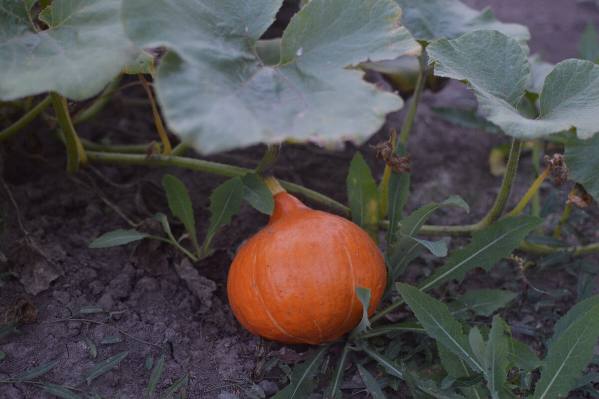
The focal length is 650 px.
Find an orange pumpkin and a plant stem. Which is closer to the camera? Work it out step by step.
Orange pumpkin: at (305, 276), depth ≈ 65.1 cm
Plant stem: at (209, 169), depth ≈ 79.6 cm
Depths: 65.1 < 79.6
Closer: orange pumpkin
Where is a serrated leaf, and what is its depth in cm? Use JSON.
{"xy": [484, 248], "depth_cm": 72.7}
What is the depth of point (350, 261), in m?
0.669
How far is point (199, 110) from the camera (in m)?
0.528
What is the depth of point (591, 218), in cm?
95.6
